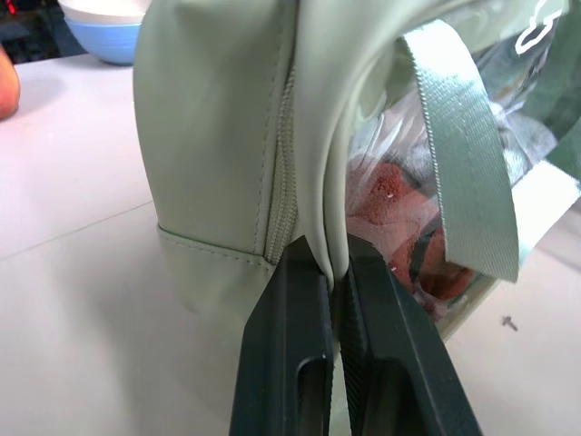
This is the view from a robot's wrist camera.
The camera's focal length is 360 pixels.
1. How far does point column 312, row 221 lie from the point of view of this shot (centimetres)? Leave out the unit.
7.4
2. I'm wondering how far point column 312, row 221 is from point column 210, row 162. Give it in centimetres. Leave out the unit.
4.2
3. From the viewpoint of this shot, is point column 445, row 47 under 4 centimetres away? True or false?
False.
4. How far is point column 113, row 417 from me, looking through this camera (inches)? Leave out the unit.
5.8
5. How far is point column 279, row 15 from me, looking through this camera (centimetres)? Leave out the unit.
7.6
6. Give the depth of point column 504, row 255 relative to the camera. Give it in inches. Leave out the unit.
4.3
